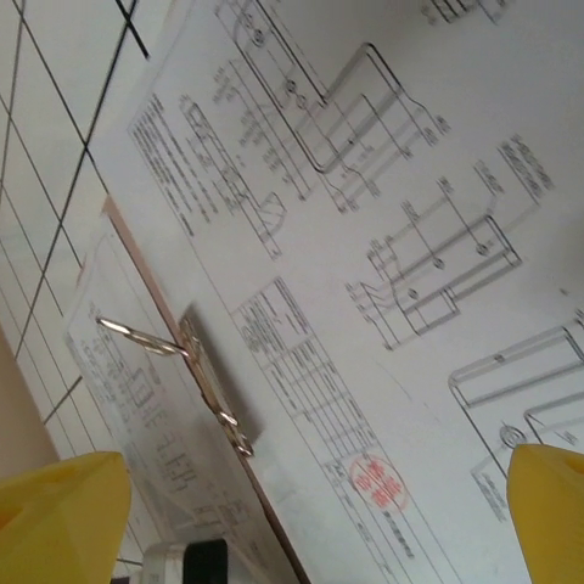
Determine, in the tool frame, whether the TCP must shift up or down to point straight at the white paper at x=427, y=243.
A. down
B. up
B
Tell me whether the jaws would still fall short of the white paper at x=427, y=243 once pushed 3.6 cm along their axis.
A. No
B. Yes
B
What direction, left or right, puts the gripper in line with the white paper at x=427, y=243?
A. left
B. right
B
